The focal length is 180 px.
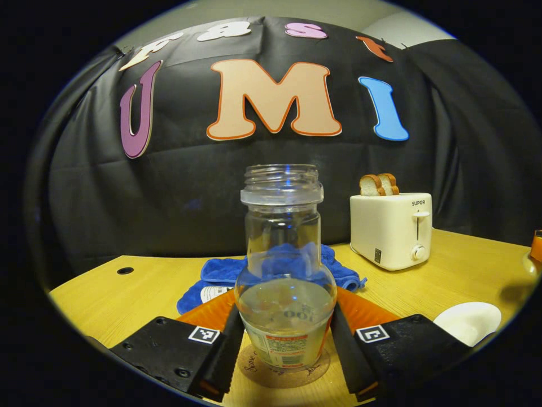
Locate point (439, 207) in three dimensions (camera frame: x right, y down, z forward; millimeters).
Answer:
(605, 10, 440)

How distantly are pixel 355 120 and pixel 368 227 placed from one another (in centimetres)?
34.3

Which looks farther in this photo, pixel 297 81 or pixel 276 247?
pixel 297 81

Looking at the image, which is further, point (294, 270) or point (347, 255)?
point (347, 255)

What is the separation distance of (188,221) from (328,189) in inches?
14.72

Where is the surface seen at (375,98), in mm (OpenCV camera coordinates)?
(331, -400, 422)

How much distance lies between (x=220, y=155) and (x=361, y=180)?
1.150 ft

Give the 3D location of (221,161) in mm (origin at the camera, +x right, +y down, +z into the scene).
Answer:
(-123, -114, 417)

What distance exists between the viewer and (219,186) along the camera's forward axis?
1.399 ft

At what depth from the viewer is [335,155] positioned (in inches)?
17.05

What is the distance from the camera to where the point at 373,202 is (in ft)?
1.028

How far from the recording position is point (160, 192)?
16.46 inches

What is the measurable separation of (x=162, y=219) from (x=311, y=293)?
471 mm

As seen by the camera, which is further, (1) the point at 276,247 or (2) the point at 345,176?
(2) the point at 345,176

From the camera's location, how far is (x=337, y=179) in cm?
43.9

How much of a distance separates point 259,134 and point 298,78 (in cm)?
23.8

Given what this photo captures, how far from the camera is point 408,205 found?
24.0 cm

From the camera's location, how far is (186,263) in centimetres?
40.6

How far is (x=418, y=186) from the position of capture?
0.454m

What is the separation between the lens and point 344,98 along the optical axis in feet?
1.371

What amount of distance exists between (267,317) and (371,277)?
0.906 feet
